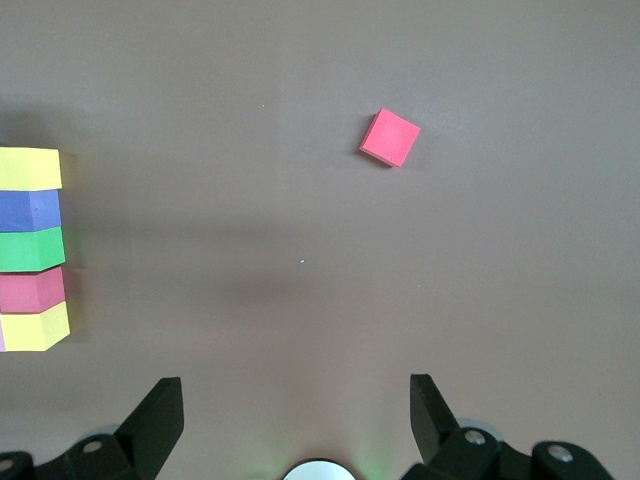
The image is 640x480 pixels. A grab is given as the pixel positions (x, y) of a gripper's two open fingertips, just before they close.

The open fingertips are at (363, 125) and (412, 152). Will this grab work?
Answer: Yes

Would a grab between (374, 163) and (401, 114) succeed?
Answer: Yes

